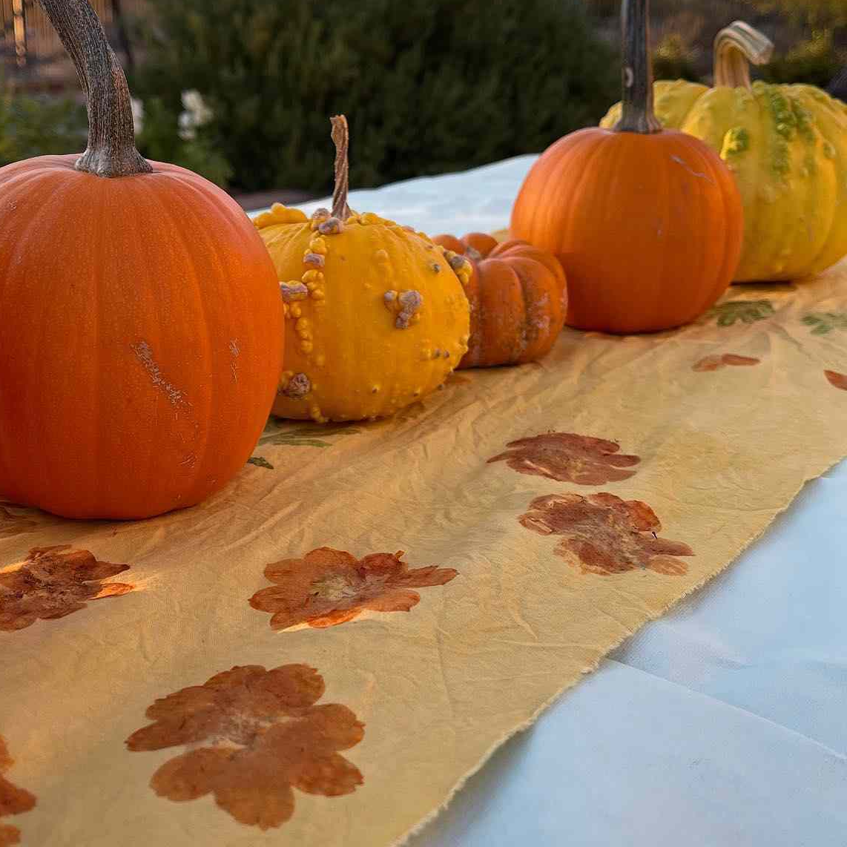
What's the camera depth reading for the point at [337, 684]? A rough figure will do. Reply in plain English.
From the viewpoint of this photo, the point at [337, 684] is 558 mm away.
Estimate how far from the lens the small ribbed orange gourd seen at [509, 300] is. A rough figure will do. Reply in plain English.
Relative to the camera, the small ribbed orange gourd seen at [509, 300] sits at a depth of 874 mm.
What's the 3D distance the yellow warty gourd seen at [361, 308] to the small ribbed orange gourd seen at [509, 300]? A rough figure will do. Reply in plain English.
From the yellow warty gourd seen at [361, 308] to the small ribbed orange gourd seen at [509, 300] it is 129 mm.
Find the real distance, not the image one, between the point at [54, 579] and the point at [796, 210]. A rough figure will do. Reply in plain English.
The point at [54, 579] and the point at [796, 210] are 602 mm apart.
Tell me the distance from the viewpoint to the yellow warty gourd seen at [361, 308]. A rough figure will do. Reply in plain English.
Seen from the camera, the yellow warty gourd seen at [361, 308] lies at a depth of 776 mm.
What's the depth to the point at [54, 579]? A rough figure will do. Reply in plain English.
Looking through the camera, the point at [54, 579] is about 633 mm away.
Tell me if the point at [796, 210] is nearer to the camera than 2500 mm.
Yes.
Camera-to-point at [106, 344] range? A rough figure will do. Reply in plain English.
In this image, the depth of the point at [106, 344] is roughly 659 mm.
